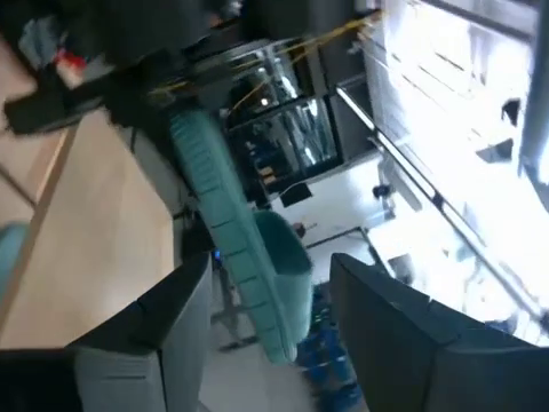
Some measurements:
Say the depth of pixel (165, 72). -> 0.7 ft
Pixel (516, 213) — depth? -> 9.2 ft
Guess how far pixel (508, 147) is from the lens. -> 9.1 ft
